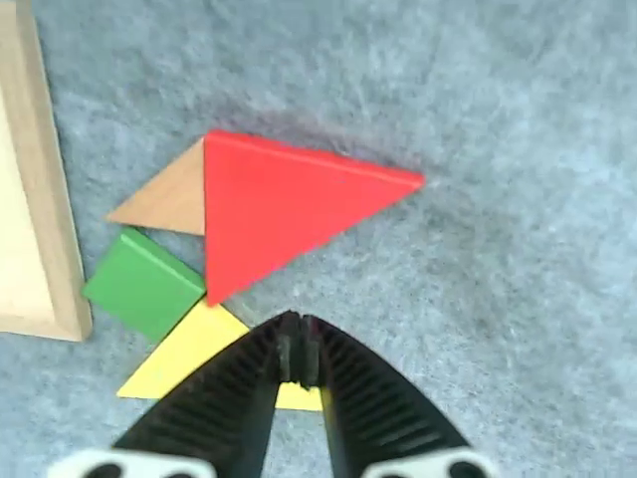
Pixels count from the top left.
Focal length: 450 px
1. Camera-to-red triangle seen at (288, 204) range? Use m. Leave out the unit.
0.150
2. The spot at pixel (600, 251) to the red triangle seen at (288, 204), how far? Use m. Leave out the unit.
0.112
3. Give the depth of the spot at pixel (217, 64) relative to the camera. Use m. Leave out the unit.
0.138
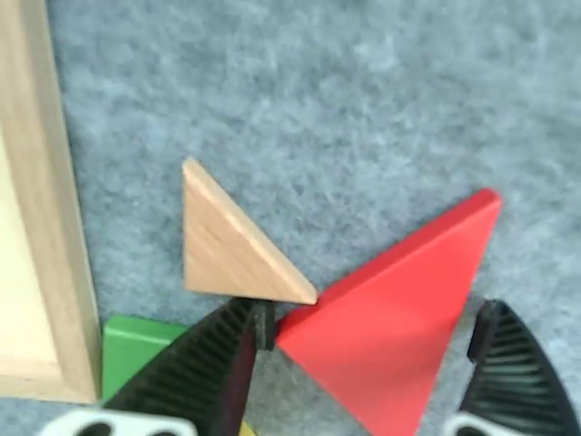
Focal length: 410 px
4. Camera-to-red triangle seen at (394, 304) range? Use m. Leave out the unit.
0.107
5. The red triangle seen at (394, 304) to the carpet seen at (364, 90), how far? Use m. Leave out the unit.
0.054
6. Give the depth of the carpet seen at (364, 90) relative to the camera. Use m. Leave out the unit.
0.092
